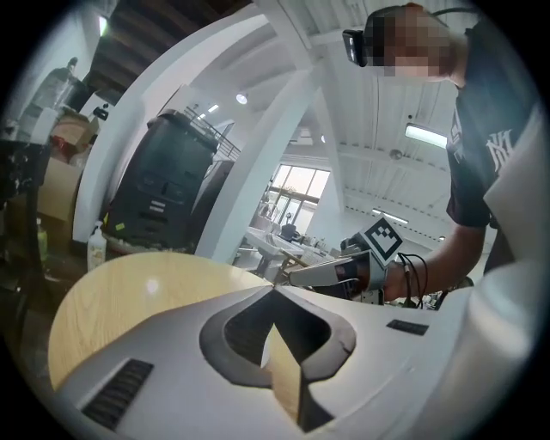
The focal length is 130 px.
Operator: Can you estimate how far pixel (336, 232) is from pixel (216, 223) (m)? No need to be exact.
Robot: Best guess: 4.98 m.
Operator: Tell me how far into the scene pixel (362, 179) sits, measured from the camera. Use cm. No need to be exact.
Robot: 283 cm or so.
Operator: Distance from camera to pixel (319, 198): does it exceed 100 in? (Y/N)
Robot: Y.
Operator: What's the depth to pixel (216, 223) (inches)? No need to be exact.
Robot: It's roughly 33 in from the lens.
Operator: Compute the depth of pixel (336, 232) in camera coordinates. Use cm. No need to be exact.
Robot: Somewhere near 490 cm.
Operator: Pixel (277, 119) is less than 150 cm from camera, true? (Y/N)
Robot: Y.
